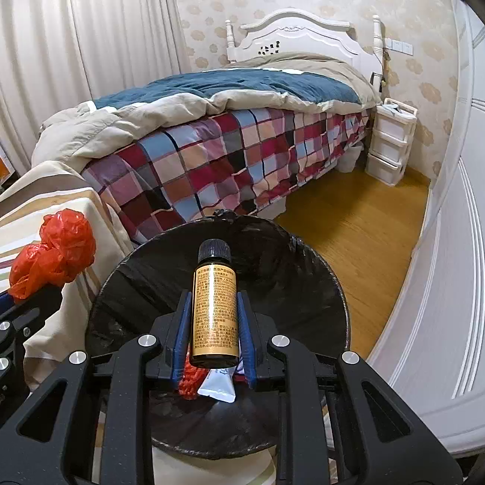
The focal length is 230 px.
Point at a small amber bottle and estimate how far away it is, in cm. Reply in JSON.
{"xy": [215, 306], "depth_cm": 10.4}
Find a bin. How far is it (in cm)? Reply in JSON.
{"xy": [304, 269], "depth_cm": 25.2}
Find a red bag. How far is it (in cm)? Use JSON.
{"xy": [58, 246], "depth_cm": 11.0}
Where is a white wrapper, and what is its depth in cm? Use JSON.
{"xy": [218, 384], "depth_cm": 21.4}
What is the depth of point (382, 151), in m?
1.146
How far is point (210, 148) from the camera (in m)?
0.526
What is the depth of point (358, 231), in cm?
98.6
